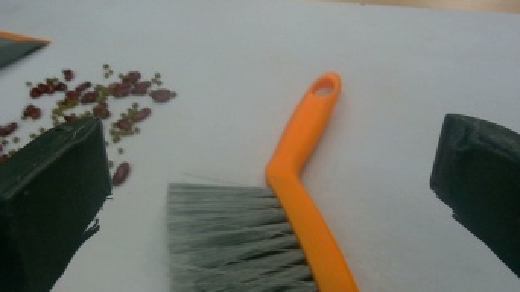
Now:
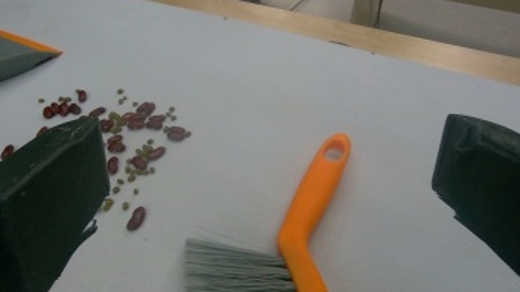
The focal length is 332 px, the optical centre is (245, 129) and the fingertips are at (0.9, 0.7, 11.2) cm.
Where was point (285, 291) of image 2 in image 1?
[273, 219]
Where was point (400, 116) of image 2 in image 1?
[394, 54]
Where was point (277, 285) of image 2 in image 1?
[265, 213]
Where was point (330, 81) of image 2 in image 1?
[319, 32]
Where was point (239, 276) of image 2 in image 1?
[224, 209]
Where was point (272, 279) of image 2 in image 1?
[260, 208]
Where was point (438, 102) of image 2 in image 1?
[434, 38]
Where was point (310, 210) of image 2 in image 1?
[300, 142]
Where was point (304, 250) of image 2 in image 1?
[295, 180]
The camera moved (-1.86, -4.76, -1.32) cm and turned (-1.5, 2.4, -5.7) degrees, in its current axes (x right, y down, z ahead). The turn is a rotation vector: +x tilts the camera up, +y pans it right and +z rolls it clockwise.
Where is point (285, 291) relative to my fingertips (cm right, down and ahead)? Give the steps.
Match in image 1: (273, 219)
Lens distortion: small
Corrected for the turn = (273, 219) rotated by (1.5, -2.4, 5.7) degrees = (250, 211)
Disparity in y = 211 - 291 = -80 px
Pixels from centre = 211 - 129 = 82 px
Depth = (focal length * move down - pixels from centre * move ahead) / disparity = (332 * (-4.76) - 82 * (-1.32)) / (-80) = (-1580.32 - (-108.24)) / (-80) = -1472.08 / (-80) = 18.4 cm
Right of the camera = (x - centre x) * depth / focal length = (285 - 245) * 18.4 / 332 = 2.2 cm
Down from the camera = (y - centre y) * depth / focal length = (291 - 129) * 18.4 / 332 = 9.0 cm
Offset = (right, down, depth) - fingertips = (2.2, 9.0, 18.4) - (0.9, 0.7, 11.2) = (1.3, 8.3, 7.2) cm
Would closing now pinch that exact spot? no
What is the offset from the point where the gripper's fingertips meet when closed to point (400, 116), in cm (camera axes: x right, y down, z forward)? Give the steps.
Match in image 1: (394, 54)
Lens distortion: small
Corrected for the turn = (394, 54) rotated by (1.5, -2.4, 5.7) degrees = (385, 61)
Disparity in y = 61 - 116 = -55 px
Pixels from centre = 61 - 129 = -68 px
Depth = (focal length * move down - pixels from centre * move ahead) / disparity = (332 * (-4.76) - (-68) * (-1.32)) / (-55) = (-1580.32 - 89.76) / (-55) = -1670.08 / (-55) = 30.4 cm
Right of the camera = (x - centre x) * depth / focal length = (400 - 245) * 30.4 / 332 = 14.2 cm
Down from the camera = (y - centre y) * depth / focal length = (116 - 129) * 30.4 / 332 = -1.2 cm
Offset = (right, down, depth) - fingertips = (14.2, -1.2, 30.4) - (0.9, 0.7, 11.2) = (13.3, -1.9, 19.2) cm
Would closing now pinch that exact spot? no
